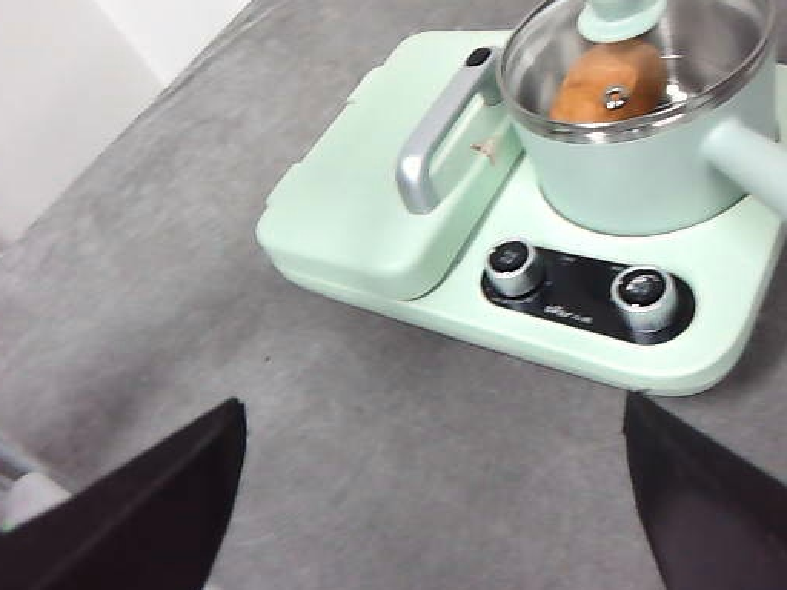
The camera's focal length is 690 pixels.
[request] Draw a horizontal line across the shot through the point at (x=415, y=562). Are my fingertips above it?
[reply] yes
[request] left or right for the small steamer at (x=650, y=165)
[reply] right
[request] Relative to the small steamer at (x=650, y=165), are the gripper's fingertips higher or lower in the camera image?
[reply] lower
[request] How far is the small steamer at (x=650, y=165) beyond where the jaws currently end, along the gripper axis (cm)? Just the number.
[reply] 26.4
